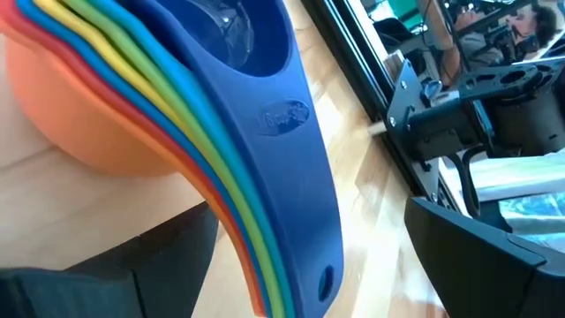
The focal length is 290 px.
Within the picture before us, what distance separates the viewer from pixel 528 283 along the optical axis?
0.058 meters

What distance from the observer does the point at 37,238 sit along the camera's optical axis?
88 mm

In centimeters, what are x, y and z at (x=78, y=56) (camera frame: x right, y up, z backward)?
(-4.8, 2.4, -6.5)

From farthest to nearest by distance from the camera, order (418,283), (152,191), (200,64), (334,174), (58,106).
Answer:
1. (418,283)
2. (334,174)
3. (152,191)
4. (58,106)
5. (200,64)

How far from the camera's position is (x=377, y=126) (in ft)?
1.024

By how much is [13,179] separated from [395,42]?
75.56 inches

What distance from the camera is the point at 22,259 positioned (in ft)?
0.276

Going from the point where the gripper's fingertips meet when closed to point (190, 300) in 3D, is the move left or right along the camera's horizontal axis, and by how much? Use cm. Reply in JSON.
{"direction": "left", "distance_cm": 3.8}

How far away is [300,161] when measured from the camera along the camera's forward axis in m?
0.086

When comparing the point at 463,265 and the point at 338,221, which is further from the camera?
the point at 338,221

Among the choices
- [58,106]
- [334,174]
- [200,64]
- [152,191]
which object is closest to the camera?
[200,64]

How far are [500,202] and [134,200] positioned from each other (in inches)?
113.14

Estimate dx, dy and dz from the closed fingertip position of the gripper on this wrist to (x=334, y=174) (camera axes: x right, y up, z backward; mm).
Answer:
(29, 9, -121)

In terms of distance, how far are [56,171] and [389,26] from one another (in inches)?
78.00

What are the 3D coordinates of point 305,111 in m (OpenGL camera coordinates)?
(0.006, 0.016, -0.091)

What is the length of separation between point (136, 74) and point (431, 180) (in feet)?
1.166

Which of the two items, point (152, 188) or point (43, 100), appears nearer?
point (43, 100)

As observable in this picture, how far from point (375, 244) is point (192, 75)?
22.7 centimetres

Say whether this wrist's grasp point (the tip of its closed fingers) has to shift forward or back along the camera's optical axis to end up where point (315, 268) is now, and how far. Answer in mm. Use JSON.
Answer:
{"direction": "back", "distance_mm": 23}

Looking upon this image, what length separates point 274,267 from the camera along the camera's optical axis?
0.080 m

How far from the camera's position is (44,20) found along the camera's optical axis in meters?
0.062

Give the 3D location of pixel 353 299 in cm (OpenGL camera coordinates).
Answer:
(4.9, -9.8, -20.3)

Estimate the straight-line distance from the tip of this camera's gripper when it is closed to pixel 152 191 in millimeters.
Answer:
67

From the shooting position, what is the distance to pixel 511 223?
81.52 inches

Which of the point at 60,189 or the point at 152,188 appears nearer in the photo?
the point at 60,189

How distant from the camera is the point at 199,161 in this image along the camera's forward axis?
0.239ft

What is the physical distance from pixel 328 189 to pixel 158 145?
5.3 centimetres
